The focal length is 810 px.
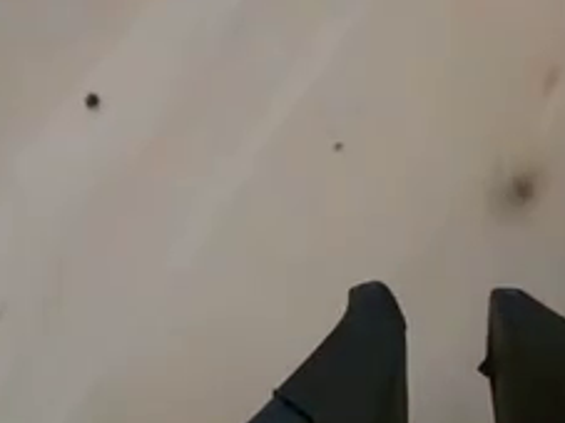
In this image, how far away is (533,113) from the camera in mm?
159

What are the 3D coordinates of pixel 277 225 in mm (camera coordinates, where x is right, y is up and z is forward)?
(0, -3, 159)

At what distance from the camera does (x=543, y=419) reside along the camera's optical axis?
78 millimetres

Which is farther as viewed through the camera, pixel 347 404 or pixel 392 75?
pixel 392 75

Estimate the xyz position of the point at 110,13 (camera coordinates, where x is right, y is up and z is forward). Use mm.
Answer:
(-37, 44, 183)

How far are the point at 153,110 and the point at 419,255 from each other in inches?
2.50

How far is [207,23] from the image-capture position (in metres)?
0.18

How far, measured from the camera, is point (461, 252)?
0.497ft

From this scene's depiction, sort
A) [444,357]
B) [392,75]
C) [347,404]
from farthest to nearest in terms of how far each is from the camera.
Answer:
[392,75] > [444,357] > [347,404]

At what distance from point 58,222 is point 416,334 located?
7.4 centimetres

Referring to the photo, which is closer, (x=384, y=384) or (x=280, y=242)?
(x=384, y=384)

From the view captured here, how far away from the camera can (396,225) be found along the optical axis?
15.5 cm

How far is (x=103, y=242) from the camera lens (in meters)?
0.16

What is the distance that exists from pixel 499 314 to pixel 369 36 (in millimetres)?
90

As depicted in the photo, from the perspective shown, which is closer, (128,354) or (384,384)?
(384,384)

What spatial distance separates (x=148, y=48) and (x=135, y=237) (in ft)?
0.14

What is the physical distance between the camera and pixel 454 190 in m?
0.16

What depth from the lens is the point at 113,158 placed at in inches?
6.67

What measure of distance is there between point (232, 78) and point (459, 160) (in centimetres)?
5.1

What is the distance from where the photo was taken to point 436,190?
0.16m

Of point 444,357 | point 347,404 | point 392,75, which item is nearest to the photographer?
point 347,404

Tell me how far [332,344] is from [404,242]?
2.74 inches

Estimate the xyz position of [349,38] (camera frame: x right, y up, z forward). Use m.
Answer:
(0.015, 0.037, 0.172)
